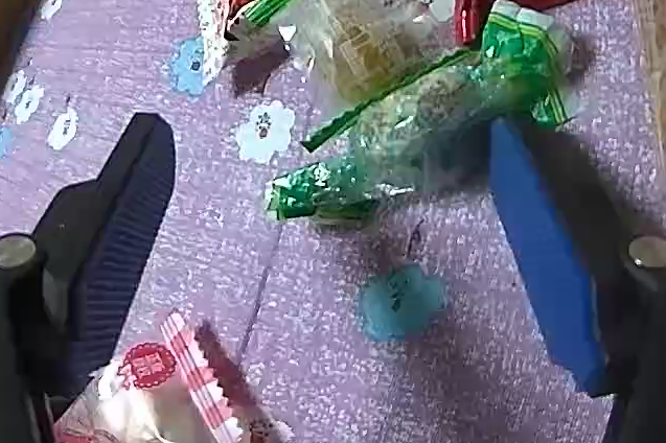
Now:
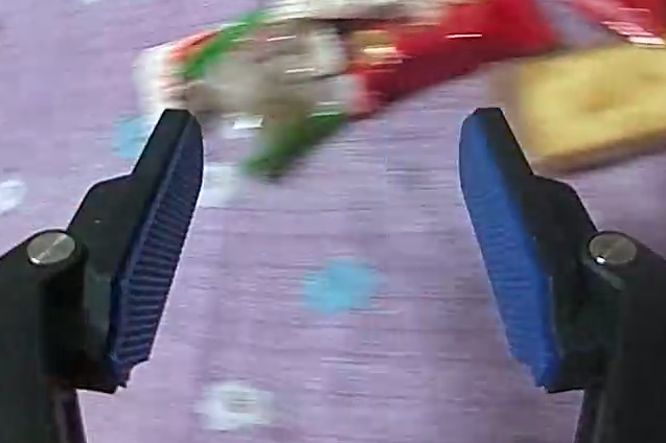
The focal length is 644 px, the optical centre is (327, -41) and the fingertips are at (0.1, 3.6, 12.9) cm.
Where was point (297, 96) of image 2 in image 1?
[375, 19]
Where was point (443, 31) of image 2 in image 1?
out of view
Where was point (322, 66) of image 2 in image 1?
out of view
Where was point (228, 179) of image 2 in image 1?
[287, 128]
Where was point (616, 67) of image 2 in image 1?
out of view
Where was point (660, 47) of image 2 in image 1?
out of view
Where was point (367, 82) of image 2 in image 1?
out of view
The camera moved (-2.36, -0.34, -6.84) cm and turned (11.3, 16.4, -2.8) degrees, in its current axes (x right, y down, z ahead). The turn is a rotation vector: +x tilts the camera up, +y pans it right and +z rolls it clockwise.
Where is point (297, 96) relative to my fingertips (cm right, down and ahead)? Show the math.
Same point in image 1: (375, 19)
Lens distortion: small
Without the rotation = (375, 19) rotated by (-11.3, -16.4, 2.8) degrees = (180, 153)
Parallax in x = 180 - 297 = -117 px
Pixels from centre = 180 - 327 = -147 px
Depth = (focal length * move right - pixels from centre * move ahead) / parallax = (644 * (-2.36) - (-147) * (-6.84)) / (-117) = (-1519.84 - 1005.48) / (-117) = -2525.32 / (-117) = 21.6 cm
Right of the camera = (x - centre x) * depth / focal length = (297 - 327) * 21.6 / 644 = -1.0 cm
Down from the camera = (y - centre y) * depth / focal length = (96 - (-41)) * 21.6 / 644 = 4.6 cm
Offset = (right, down, depth) - fingertips = (-1.0, 4.6, 21.6) - (0.1, 3.6, 12.9) = (-1.1, 1.0, 8.7) cm
Would the fingertips close on that exact spot? no
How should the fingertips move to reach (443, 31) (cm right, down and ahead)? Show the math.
Same point in image 1: out of view, so can't triangulate
Depth ~ 20.2 cm
Right of the camera = (x - centre x) * depth / focal length = (443 - 327) * 20.2 / 644 = 3.6 cm
Down from the camera = (y - centre y) * depth / focal length = (31 - (-41)) * 20.2 / 644 = 2.3 cm
Offset = (right, down, depth) - fingertips = (3.6, 2.3, 20.2) - (0.1, 3.6, 12.9) = (3.5, -1.3, 7.3) cm
Would the fingertips close on that exact spot? no
